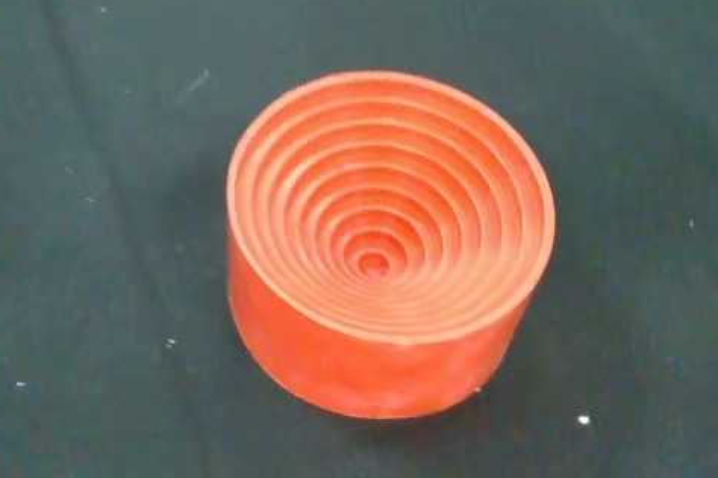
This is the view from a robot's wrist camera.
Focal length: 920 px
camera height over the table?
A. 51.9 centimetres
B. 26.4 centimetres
B. 26.4 centimetres

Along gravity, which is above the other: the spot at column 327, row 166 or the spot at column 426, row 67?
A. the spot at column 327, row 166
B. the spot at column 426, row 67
A. the spot at column 327, row 166

